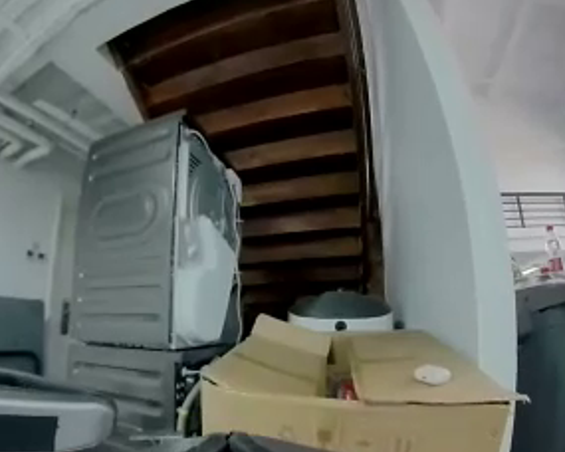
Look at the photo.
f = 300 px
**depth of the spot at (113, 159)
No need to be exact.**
It's roughly 42 in from the lens.

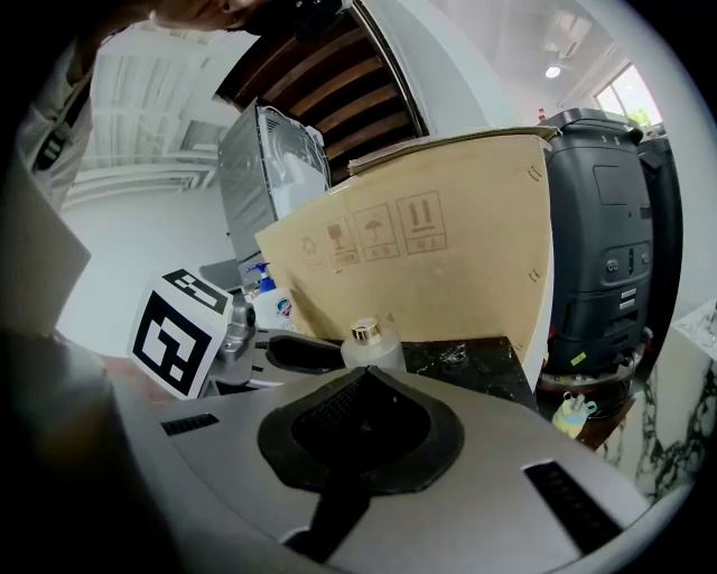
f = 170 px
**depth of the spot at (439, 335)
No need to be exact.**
It's roughly 10 in from the lens.

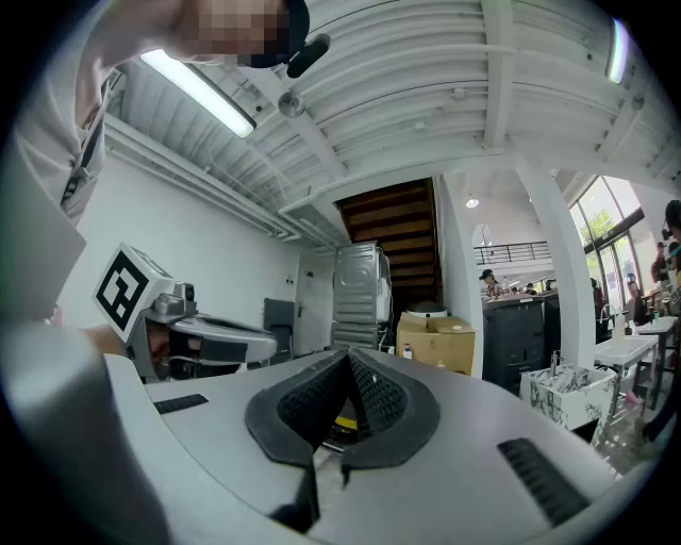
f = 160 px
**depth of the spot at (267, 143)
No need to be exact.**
It's roughly 54 in from the lens.

